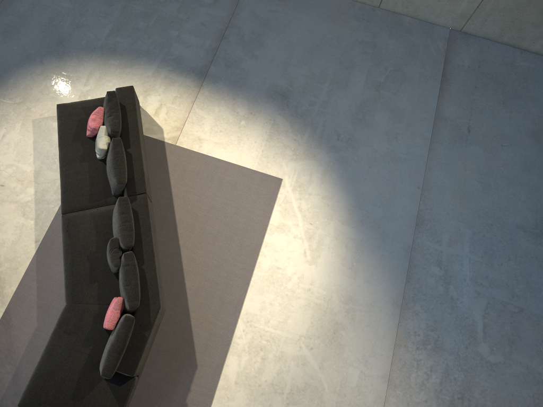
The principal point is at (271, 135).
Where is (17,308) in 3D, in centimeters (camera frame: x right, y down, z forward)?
(-300, 204, 549)

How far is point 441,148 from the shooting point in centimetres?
680

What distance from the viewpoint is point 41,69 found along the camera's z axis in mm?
6855

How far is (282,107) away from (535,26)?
4.11 m

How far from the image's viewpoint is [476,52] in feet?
24.8

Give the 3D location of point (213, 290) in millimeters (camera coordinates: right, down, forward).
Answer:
(-709, 1914, 5738)

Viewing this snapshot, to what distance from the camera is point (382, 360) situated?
5.56 metres

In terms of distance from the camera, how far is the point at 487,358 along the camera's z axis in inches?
223

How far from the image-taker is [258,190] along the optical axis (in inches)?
249

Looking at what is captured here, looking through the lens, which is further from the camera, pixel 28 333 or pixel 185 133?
pixel 185 133

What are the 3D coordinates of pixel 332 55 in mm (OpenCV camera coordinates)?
(967, -1267, 7345)

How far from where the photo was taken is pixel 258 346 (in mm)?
5520

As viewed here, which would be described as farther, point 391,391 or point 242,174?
point 242,174

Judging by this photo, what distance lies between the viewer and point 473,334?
5757 mm

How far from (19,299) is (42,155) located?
6.09 feet

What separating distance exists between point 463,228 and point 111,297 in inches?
180

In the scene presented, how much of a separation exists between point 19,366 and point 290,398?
3079 millimetres

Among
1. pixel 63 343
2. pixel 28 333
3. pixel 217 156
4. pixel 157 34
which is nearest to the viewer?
pixel 63 343

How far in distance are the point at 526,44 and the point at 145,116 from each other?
6.12 metres

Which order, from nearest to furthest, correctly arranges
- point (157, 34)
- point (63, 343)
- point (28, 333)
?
1. point (63, 343)
2. point (28, 333)
3. point (157, 34)

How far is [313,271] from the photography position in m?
5.93

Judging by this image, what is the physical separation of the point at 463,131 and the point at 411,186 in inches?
49.9

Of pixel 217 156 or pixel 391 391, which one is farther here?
pixel 217 156
